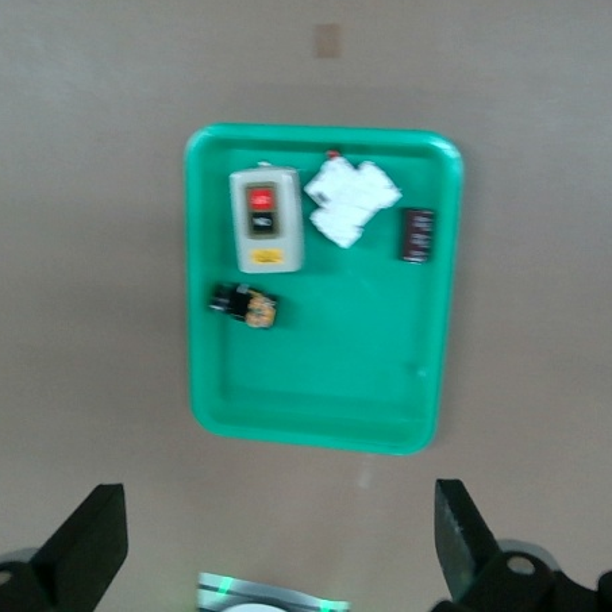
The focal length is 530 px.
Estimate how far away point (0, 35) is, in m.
0.530
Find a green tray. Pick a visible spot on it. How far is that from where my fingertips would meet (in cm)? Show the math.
Where the fingertips would meet: at (283, 491), depth ≈ 16.4 cm
Green tray: at (343, 374), depth ≈ 57.3 cm
Forward = object depth − fingertip depth = 57.3 − 16.4 = 40.9 cm
Right of the fingertips ≈ 4.0 cm
Down from the fingertips ≈ 2.6 cm
Total distance = √(forward² + right² + down²) = √(40.9² + 4.0² + 2.6²) = 41.2 cm
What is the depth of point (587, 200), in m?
0.495
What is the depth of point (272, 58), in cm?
50.0
